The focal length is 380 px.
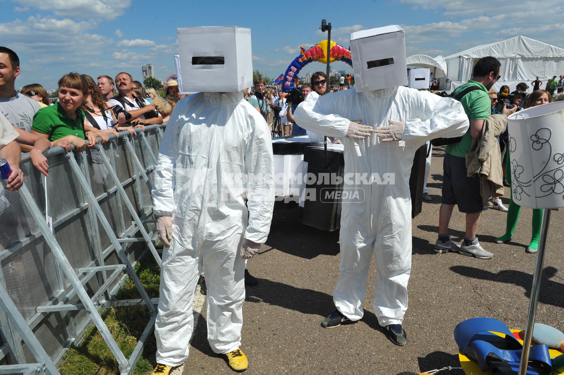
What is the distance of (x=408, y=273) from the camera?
2844 millimetres

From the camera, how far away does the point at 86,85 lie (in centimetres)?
316

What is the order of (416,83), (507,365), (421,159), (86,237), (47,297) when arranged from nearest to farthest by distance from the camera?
(507,365)
(47,297)
(86,237)
(421,159)
(416,83)

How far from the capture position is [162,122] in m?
5.58

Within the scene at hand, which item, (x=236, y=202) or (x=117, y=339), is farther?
(x=117, y=339)

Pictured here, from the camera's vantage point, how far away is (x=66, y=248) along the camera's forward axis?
2.71 metres

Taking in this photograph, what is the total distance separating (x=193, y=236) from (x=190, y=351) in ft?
3.30

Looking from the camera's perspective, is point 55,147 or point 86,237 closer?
point 55,147

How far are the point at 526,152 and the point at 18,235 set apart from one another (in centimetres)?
265

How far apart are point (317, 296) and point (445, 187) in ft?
6.62

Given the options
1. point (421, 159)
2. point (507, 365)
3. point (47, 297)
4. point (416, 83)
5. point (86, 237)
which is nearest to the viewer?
point (507, 365)

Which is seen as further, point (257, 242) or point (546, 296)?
point (546, 296)

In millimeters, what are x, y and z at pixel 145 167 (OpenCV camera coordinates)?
(-1662, -244, 4625)

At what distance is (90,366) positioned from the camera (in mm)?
2518

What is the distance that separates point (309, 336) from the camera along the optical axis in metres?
2.91

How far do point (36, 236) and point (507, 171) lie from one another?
175 inches

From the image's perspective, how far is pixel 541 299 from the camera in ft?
11.1

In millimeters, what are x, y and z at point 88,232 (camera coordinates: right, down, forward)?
(-1561, 364, 3053)

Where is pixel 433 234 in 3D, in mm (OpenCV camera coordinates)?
(2027, 630, 5082)

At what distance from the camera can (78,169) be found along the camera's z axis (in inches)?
106

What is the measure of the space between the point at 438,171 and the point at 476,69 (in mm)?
5126

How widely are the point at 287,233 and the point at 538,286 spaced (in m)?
3.72

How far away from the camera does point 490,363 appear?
2037 millimetres
